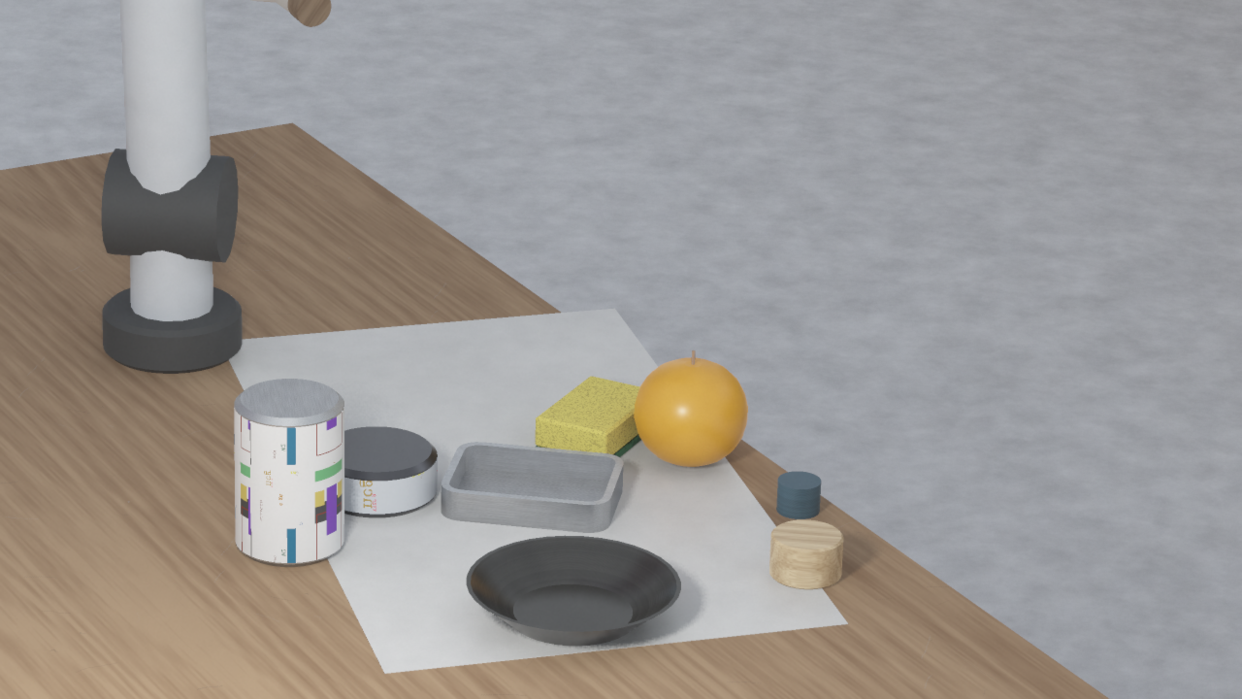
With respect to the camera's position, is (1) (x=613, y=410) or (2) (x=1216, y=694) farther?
(2) (x=1216, y=694)

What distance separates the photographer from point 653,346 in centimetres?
522.1

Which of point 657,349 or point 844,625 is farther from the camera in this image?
point 657,349

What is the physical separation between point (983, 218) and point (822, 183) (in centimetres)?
25.5

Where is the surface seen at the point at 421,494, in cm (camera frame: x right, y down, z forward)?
(-13.9, 10.1, 278.1)

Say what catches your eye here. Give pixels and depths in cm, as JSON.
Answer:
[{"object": "sponge", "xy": [591, 418], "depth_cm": 287.0}, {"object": "plate", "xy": [573, 587], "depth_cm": 267.7}]

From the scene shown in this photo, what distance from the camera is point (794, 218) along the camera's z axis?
566.0cm

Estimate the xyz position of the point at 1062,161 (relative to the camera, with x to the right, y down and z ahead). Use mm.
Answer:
(652, -277, 5909)

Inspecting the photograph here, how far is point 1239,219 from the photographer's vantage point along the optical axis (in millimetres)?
5710

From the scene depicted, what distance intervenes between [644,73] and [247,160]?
9.300 ft

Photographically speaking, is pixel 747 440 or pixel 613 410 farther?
pixel 747 440

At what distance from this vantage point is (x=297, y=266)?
320.1 cm

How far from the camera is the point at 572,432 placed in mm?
2860

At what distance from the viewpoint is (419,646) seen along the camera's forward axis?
2.601m

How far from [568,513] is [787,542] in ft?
0.540

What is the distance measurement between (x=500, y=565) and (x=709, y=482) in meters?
0.233

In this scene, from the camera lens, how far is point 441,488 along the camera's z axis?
9.115ft

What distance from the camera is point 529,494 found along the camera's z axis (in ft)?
9.224
